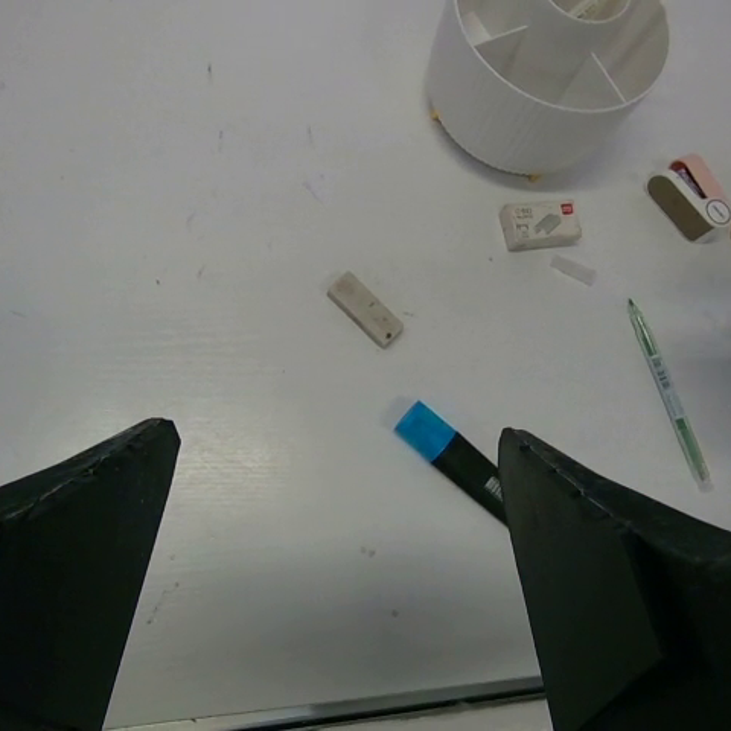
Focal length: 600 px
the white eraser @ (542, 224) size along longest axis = 0.056 meters
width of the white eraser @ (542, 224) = 0.032 meters
